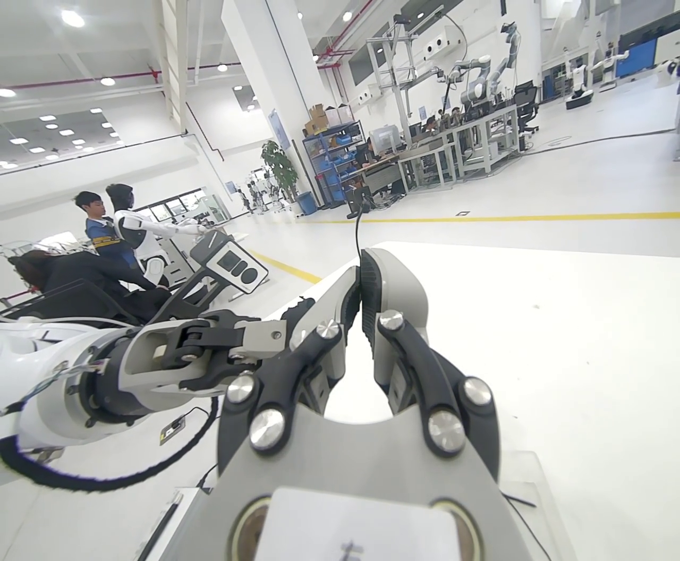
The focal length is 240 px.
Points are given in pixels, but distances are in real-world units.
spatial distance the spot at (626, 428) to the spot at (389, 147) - 15.9 feet
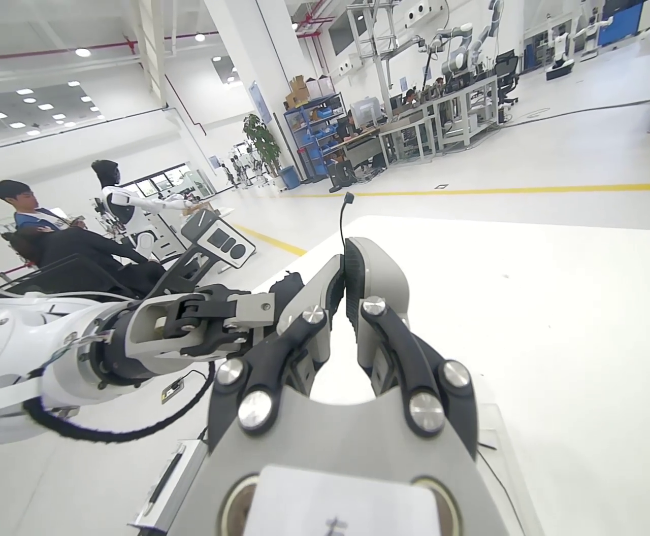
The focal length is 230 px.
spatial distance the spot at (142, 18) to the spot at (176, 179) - 10.6 feet
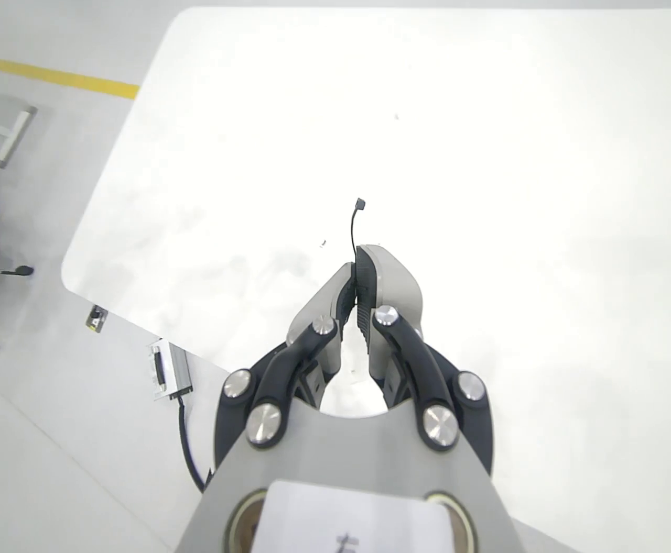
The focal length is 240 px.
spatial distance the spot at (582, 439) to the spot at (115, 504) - 6.2 feet
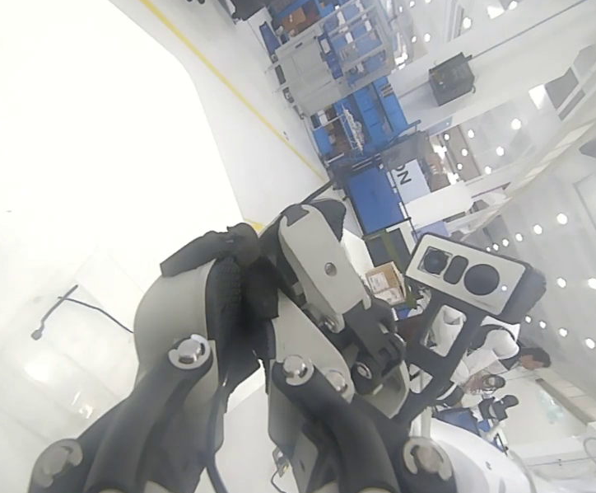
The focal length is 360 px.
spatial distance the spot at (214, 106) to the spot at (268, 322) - 9.6 feet
